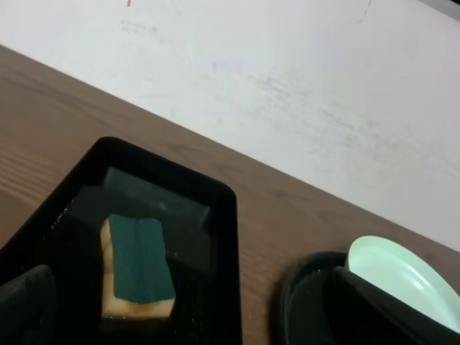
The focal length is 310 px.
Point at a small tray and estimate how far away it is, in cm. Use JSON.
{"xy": [125, 182], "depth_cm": 39.3}
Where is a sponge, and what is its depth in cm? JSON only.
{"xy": [137, 282], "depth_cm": 24.6}
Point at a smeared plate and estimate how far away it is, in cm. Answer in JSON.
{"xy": [382, 263], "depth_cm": 43.5}
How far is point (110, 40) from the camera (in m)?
0.552
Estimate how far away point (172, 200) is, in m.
0.403
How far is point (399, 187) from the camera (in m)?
0.611
